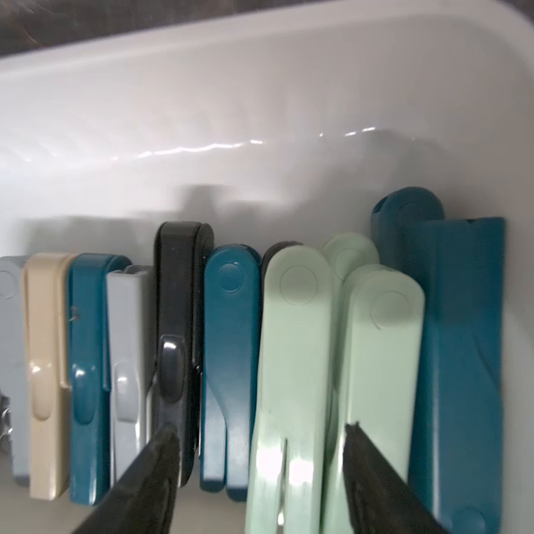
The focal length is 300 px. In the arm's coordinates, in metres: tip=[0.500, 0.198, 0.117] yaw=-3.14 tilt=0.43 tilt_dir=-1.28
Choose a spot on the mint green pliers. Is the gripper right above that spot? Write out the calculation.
Mint green pliers: at (292, 346)
Spot straight below the gripper: (279, 379)
Offset right in the image ≈ 0.006 m
Offset up in the image ≈ 0.014 m
Image right, in the arm's axes = (cos(yaw), sin(yaw)) = (cos(-3.14), sin(-3.14)) = (-1.000, -0.002)
Image up, in the arm's axes = (-sin(yaw), cos(yaw)) = (0.002, -1.000)
Move = offset right × image right + offset up × image up = 0.006 × (-1.000, -0.002) + 0.014 × (0.002, -1.000) = (-0.006, -0.014) m
Goal = tip + move = (0.500, 0.198) + (-0.006, -0.014) = (0.494, 0.184) m
Distance to move = √((-0.006)² + (-0.014)²) = 0.015 m
Lined up (within 0.02 m)? 0.015 < 0.02, so yes
